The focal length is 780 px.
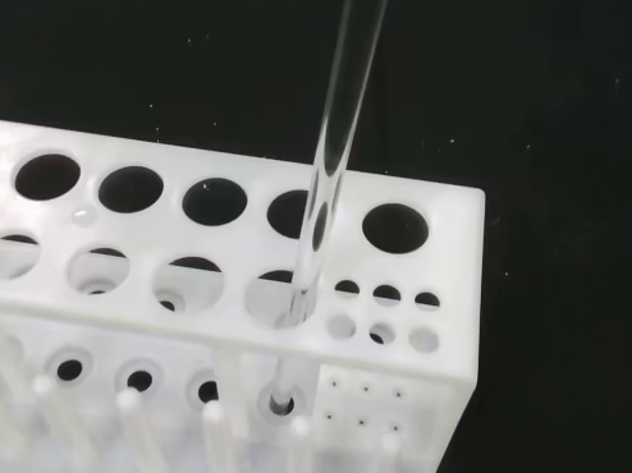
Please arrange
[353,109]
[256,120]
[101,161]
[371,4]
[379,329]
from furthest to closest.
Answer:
[256,120] → [101,161] → [379,329] → [353,109] → [371,4]

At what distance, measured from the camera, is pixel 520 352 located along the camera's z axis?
0.33 meters

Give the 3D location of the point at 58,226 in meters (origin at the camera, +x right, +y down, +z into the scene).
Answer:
(-0.082, -0.003, 0.247)

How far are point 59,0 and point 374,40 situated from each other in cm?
33.7

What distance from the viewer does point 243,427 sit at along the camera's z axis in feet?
0.94

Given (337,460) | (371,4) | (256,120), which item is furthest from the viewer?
(256,120)

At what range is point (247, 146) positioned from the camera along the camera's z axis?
15.14 inches

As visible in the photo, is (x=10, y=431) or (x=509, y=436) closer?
(x=10, y=431)

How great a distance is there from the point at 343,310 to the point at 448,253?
0.04m

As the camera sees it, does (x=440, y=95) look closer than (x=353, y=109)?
No

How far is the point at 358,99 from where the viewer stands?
17.0 cm

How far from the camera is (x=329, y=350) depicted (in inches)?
8.86

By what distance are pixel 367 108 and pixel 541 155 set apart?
89 mm

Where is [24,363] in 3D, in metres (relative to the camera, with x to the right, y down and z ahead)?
(-0.104, 0.046, 0.280)

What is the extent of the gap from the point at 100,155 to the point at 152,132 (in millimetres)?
125

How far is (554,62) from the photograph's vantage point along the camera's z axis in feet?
1.40

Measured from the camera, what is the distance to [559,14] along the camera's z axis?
448 mm

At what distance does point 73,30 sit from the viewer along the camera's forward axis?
428 mm

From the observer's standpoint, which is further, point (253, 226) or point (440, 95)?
point (440, 95)

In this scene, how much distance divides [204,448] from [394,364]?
10.2cm

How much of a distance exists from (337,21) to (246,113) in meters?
0.09

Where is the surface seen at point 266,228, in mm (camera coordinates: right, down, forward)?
(-16, -3, 249)

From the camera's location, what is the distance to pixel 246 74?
41.3cm
